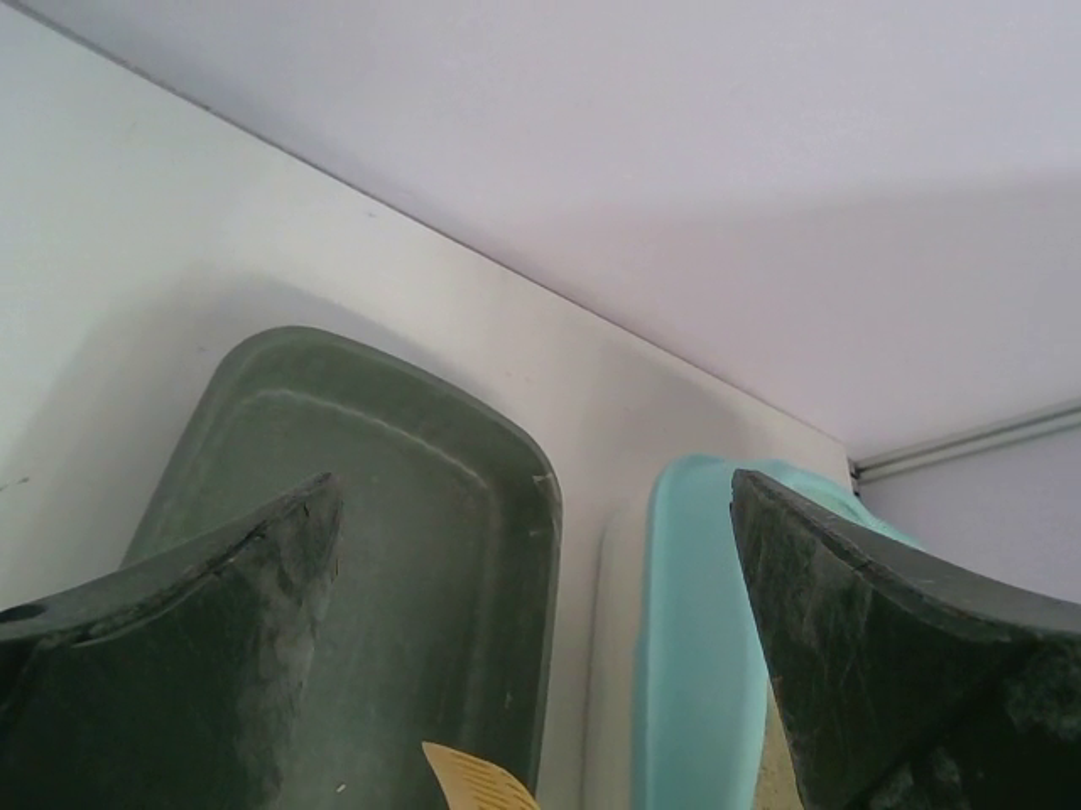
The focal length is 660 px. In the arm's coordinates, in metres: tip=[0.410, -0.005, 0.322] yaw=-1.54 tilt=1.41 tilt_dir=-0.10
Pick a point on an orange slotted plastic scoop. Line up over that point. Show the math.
Orange slotted plastic scoop: at (475, 783)
Where the gripper would land: (194, 642)
Gap right in the picture ≈ 0.091 m
Gap up in the picture ≈ -0.066 m
Picture right, in the arm's axes = (cos(yaw), sin(yaw)) = (cos(-1.54), sin(-1.54)) = (0.031, -1.000)
Picture up, in the arm's axes = (-sin(yaw), cos(yaw)) = (1.000, 0.031)
Move = gap right × picture right + gap up × picture up = 0.091 × (0.031, -1.000) + (-0.066) × (1.000, 0.031) = (-0.063, -0.093) m
Goal = tip + move = (0.410, -0.005) + (-0.063, -0.093) = (0.347, -0.098) m
Length of the move = √((-0.063)² + (-0.093)²) = 0.112 m
Already lined up (within 0.02 m)? 0.112 ≥ 0.02, so no
